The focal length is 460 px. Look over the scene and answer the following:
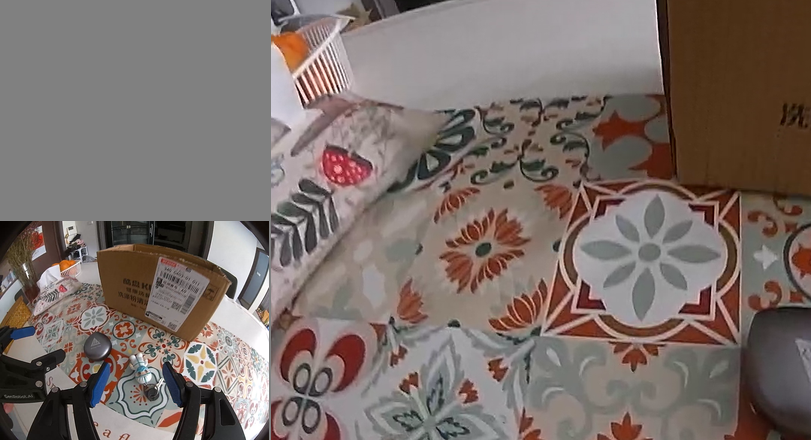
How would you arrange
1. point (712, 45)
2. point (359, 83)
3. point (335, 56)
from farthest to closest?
point (359, 83) > point (335, 56) > point (712, 45)

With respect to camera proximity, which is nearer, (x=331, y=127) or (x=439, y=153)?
(x=331, y=127)

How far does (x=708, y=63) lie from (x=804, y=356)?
0.130 metres

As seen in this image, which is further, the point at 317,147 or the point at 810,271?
the point at 317,147

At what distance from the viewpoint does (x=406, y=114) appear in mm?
322

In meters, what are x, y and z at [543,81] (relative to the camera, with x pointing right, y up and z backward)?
(-0.002, 0.114, -0.371)

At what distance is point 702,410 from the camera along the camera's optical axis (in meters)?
0.169

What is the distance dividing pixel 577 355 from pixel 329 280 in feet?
0.612

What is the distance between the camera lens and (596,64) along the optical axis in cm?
37.0

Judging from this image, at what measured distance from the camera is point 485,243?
0.876ft

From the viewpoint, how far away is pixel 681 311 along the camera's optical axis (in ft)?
0.665

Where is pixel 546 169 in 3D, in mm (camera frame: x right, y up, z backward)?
(3, 33, -295)

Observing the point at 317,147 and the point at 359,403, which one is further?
the point at 317,147

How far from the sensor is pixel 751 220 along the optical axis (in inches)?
8.86

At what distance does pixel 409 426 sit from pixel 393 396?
0.020m

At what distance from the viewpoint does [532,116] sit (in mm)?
340

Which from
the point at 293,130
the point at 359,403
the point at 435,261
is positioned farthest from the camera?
the point at 293,130

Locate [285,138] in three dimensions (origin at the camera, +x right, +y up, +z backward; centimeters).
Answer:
(-18.3, 6.6, -29.0)

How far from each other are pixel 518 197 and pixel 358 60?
1.367 ft

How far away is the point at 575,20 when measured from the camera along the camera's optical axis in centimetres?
44.5

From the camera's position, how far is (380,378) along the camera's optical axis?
22.7 cm

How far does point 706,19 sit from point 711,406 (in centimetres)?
16.3

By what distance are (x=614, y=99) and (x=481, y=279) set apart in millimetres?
167
